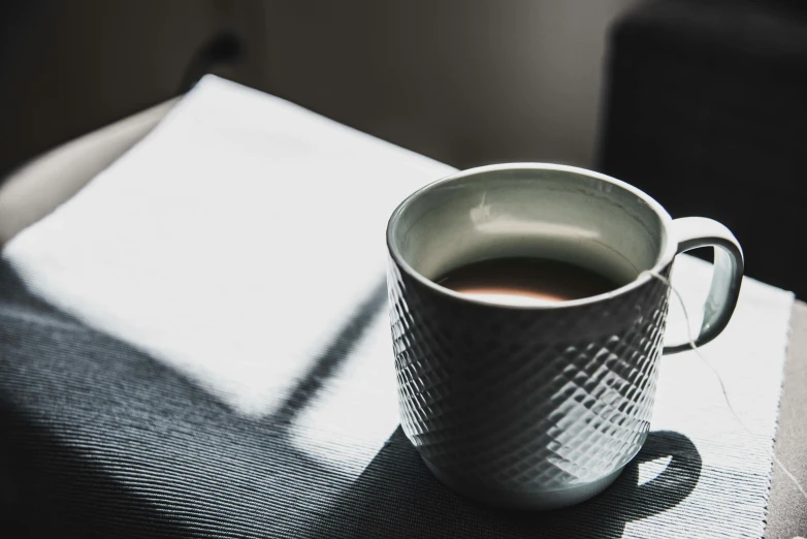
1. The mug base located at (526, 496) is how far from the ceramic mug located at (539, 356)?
5.8 cm
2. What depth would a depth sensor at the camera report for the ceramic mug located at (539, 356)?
34.0 cm
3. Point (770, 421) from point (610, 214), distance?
10.4 cm
